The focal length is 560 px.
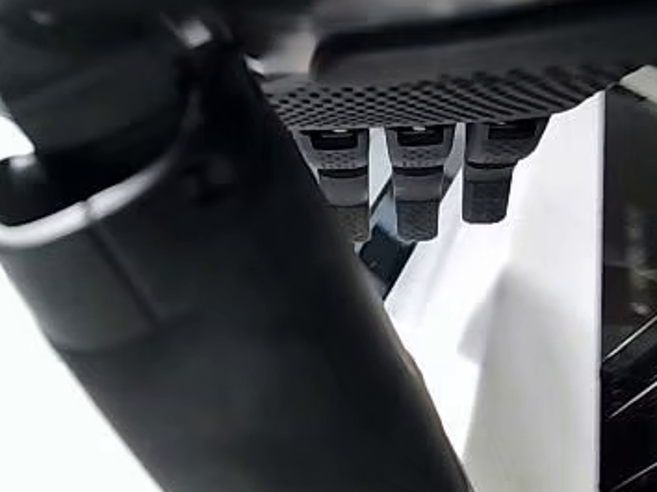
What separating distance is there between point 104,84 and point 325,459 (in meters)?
0.045

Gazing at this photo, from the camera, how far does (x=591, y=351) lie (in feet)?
0.512

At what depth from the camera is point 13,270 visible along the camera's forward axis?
0.174 ft

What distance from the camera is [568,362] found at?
0.492 ft

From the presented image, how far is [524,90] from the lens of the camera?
0.223ft

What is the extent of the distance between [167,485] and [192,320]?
0.077 ft

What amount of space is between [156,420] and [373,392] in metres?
0.024

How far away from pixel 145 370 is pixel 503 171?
0.110 m

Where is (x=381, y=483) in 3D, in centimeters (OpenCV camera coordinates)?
(0.6, 2.9, 6.7)

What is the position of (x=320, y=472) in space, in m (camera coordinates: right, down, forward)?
(-0.001, 0.026, 0.064)

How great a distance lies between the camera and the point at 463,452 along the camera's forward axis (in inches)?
4.76

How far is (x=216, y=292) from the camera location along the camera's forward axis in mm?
55

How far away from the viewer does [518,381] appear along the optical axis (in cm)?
13.9

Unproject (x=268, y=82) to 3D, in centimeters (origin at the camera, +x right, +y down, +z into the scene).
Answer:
(-0.7, -1.8, 6.3)

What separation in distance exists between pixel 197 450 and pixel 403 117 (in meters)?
0.053

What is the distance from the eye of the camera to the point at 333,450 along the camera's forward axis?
0.208 feet

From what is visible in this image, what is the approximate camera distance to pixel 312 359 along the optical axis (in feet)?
0.197

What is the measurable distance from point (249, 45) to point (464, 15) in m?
0.020
